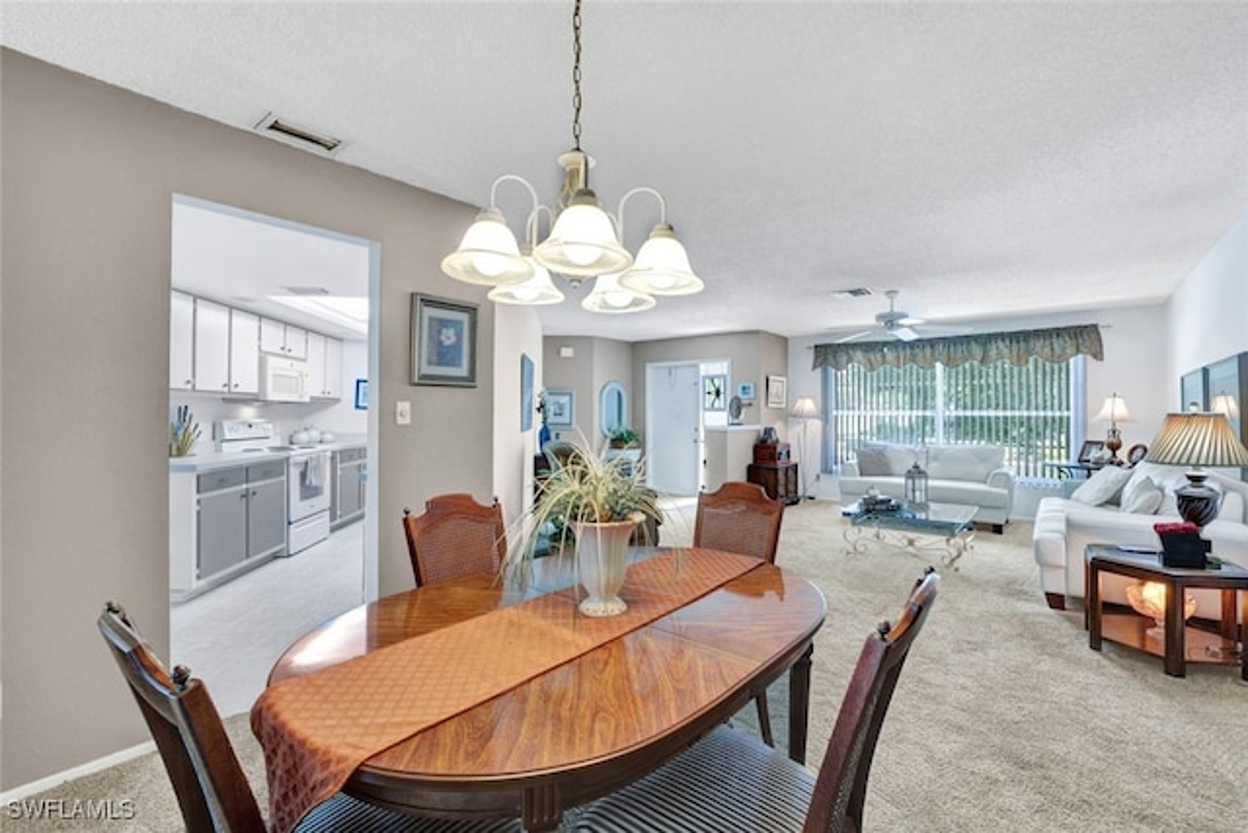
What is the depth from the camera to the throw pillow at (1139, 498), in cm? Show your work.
Opposite edges: (1122, 496), (1163, 496)
Physical size across the view ≈ 25.2 cm
Apparent size = 1163 − 1122 = 41 px
Focal length ≈ 550 px
Depth = focal length × physical size ÷ apparent size = 550 × 25.2 ÷ 41 = 338.0 cm
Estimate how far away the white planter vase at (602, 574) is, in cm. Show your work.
Opposite edges: (606, 522), (606, 617)
Physical size across the view ≈ 24.5 cm
Apparent size = 617 − 522 = 95 px
Depth = focal length × physical size ÷ apparent size = 550 × 24.5 ÷ 95 = 141.8 cm
